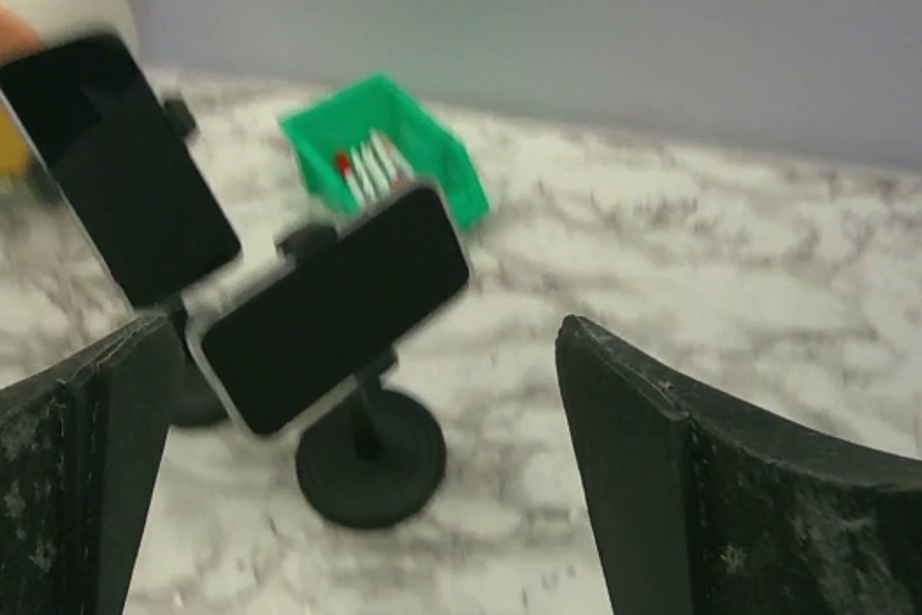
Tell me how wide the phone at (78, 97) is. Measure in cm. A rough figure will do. 7
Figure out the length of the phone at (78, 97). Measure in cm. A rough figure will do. 14
